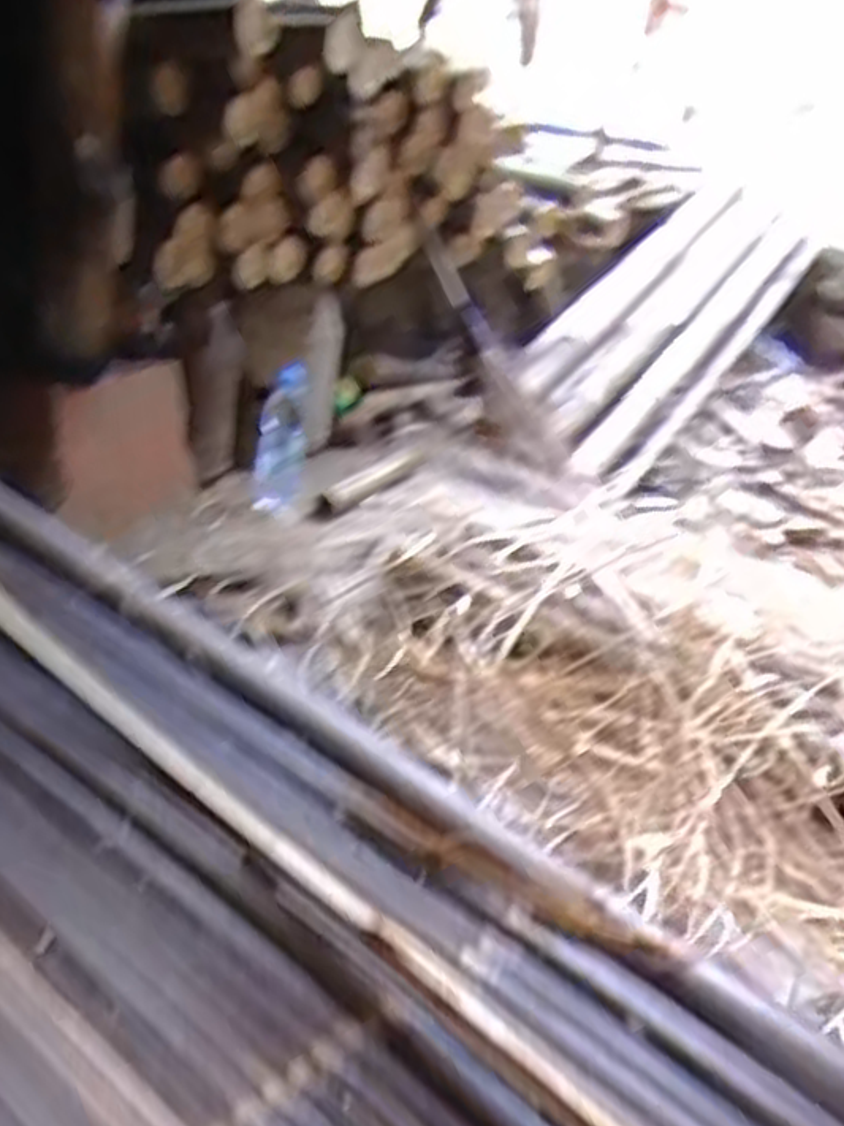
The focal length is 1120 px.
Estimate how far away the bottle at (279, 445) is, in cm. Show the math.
Endpoints: (294, 363), (273, 509)
True size ≈ 23.3 cm
Apparent size = √((294 - 273)² + (509 - 363)²) = 148 px
Depth = focal length · true size / apparent size = 1120 · 23.3 / 148 = 176.3 cm
